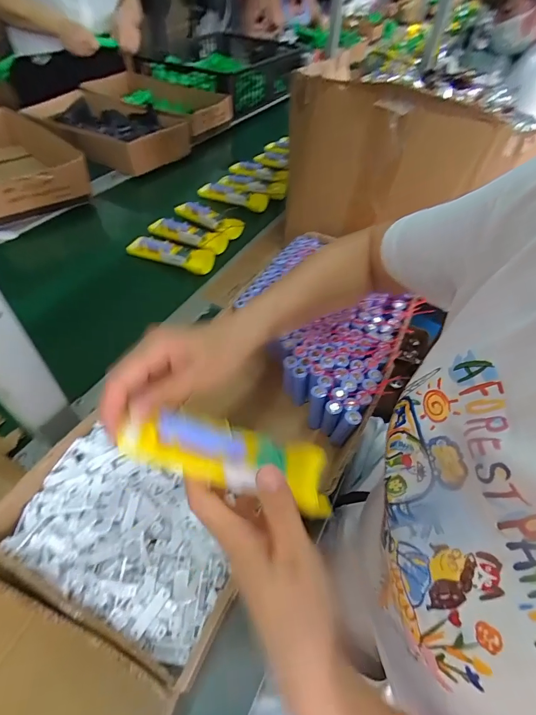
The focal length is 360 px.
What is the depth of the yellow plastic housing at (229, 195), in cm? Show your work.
Opposite edges: (199, 188), (268, 205)
Actual size ≈ 16.3 cm
Size in pixels = sqrt((268 - 199)^2 + (205 - 188)^2) = 71 px
Depth = focal length * actual size / size in pixels = 360 * 16.3 / 71 = 82.6 cm
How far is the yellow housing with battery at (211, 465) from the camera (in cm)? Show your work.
Opposite edges: (117, 435), (330, 504)
Actual size ≈ 17.0 cm
Size in pixels = sqrt((330 - 117)^2 + (504 - 435)^2) = 224 px
Depth = focal length * actual size / size in pixels = 360 * 17.0 / 224 = 27.3 cm
